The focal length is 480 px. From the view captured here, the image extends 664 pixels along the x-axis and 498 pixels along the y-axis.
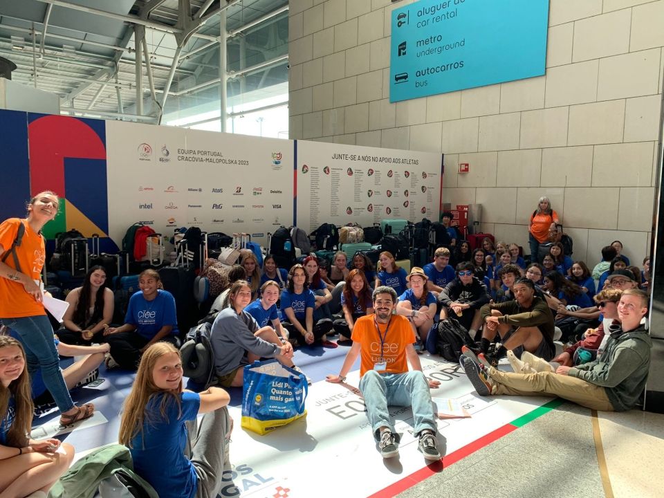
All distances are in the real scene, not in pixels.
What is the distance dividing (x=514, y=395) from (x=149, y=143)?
6.31 metres

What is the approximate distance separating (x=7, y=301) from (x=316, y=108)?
1283 centimetres

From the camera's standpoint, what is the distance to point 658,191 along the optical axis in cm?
410

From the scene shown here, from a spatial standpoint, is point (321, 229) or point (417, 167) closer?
point (321, 229)

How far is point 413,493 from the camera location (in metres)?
2.80

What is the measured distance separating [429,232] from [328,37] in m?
7.42

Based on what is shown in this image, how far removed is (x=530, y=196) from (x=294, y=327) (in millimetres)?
7139

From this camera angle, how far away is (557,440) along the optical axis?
347 cm

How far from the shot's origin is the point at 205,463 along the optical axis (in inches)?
100

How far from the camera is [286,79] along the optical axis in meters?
17.0

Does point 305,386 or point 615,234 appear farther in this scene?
point 615,234

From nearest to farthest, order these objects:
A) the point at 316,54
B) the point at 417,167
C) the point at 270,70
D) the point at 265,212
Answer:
the point at 265,212, the point at 417,167, the point at 316,54, the point at 270,70

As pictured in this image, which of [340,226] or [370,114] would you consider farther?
[370,114]

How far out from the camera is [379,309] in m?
4.00

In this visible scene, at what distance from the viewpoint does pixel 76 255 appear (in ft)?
20.3

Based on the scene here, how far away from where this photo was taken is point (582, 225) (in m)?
9.75

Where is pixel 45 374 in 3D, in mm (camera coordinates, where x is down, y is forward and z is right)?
(896, 3422, -2042)

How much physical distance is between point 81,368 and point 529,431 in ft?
12.3

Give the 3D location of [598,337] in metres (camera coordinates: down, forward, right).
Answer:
(0.84, 4.59, 2.55)

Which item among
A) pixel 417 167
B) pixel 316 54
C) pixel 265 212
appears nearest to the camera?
pixel 265 212

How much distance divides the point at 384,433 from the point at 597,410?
6.58ft

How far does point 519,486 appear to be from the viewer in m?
2.88

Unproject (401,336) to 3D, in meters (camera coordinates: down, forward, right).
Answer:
(0.73, 4.00, 0.58)
